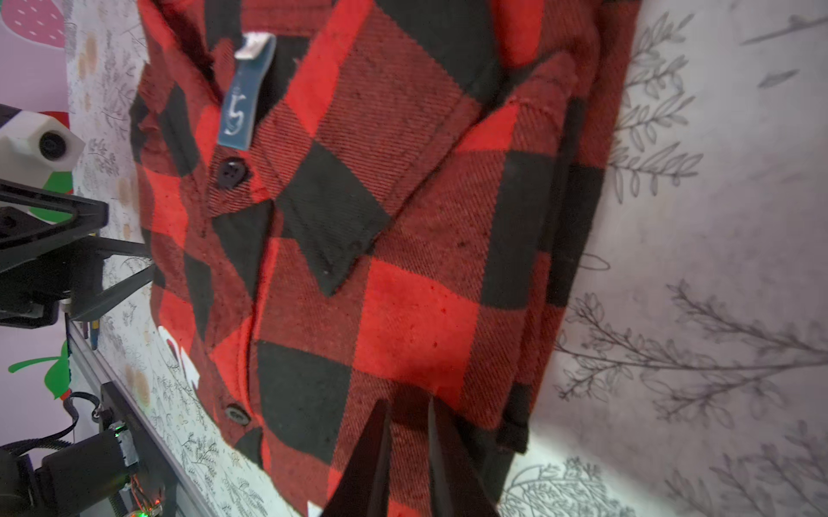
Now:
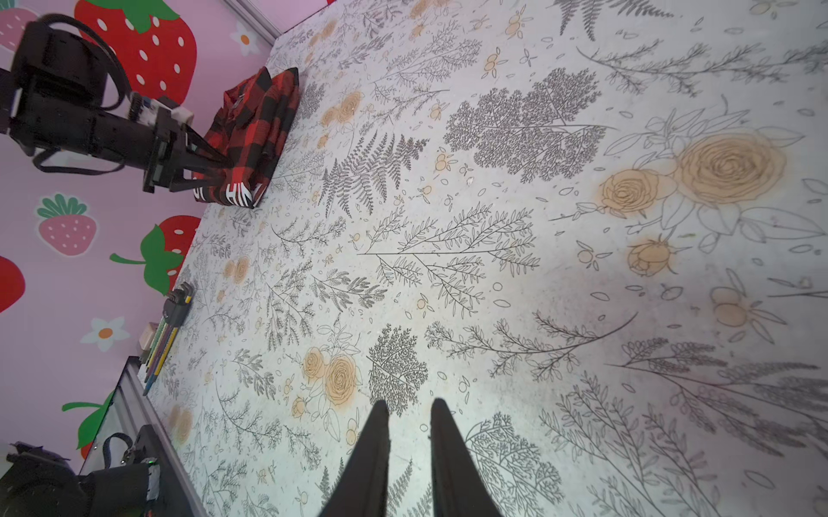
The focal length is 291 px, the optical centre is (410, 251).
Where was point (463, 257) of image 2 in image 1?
hidden
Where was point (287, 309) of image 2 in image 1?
hidden
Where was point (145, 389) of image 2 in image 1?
[92, 344]
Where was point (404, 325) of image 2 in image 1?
hidden
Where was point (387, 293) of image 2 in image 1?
hidden
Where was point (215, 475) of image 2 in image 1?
[188, 446]
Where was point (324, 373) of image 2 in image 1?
hidden
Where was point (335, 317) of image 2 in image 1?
hidden
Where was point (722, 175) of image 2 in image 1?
out of view
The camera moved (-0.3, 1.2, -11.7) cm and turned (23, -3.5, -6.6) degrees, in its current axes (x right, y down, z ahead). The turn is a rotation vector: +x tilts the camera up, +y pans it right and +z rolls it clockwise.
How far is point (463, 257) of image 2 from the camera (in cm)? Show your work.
In image 1: hidden, so can't triangulate
Depth by eye ≈ 22.2 cm
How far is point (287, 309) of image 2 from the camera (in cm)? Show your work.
In image 1: hidden, so can't triangulate
Depth by eye ≈ 33.1 cm
